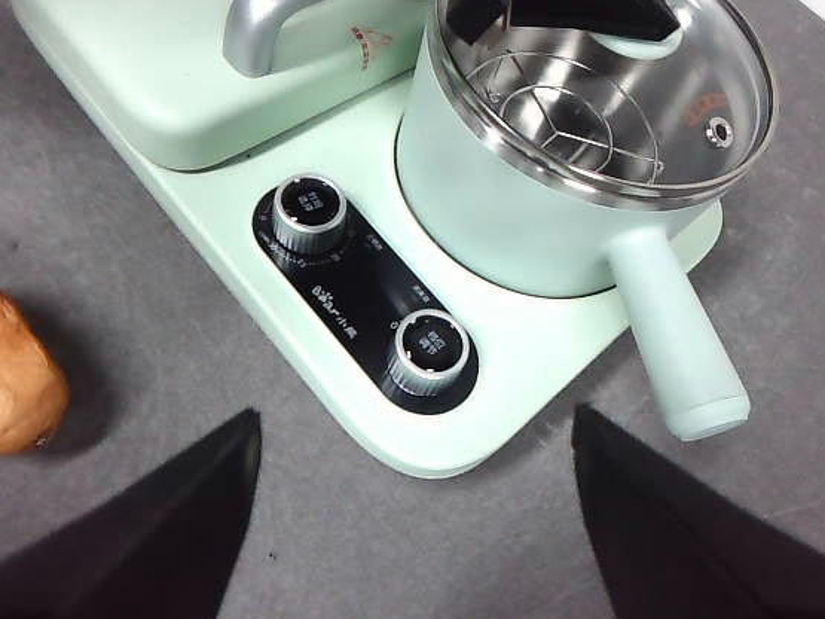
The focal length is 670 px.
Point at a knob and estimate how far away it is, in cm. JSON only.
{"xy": [309, 207], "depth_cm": 30.4}
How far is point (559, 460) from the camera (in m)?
0.352
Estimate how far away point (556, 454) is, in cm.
35.3
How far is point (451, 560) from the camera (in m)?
0.316
